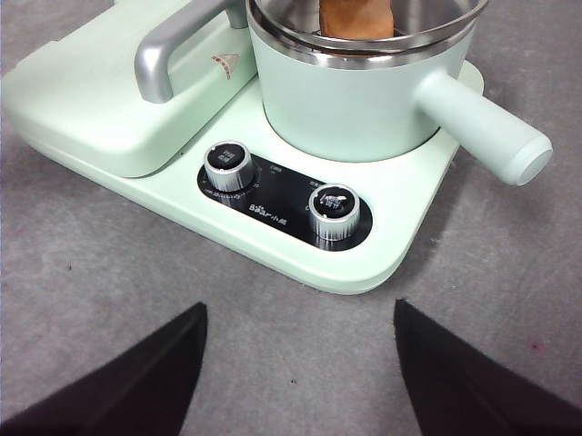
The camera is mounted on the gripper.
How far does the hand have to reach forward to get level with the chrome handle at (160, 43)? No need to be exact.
Approx. 21 cm.
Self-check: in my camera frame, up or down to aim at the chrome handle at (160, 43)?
Camera frame says up.
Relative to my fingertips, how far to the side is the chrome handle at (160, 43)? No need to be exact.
Looks like 10 cm left.
